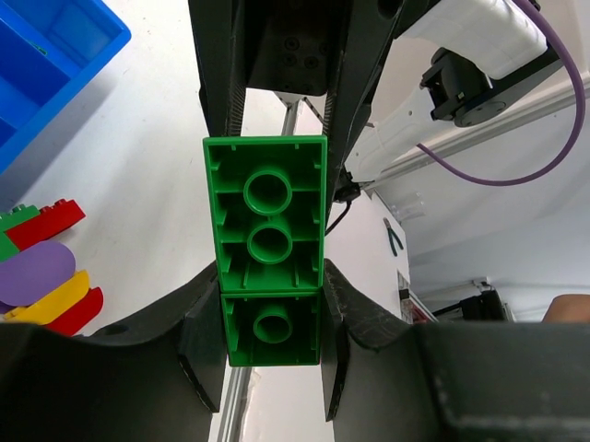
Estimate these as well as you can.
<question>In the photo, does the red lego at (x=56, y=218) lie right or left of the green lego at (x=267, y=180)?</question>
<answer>left</answer>
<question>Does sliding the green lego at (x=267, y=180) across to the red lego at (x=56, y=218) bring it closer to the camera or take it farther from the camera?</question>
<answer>farther</answer>
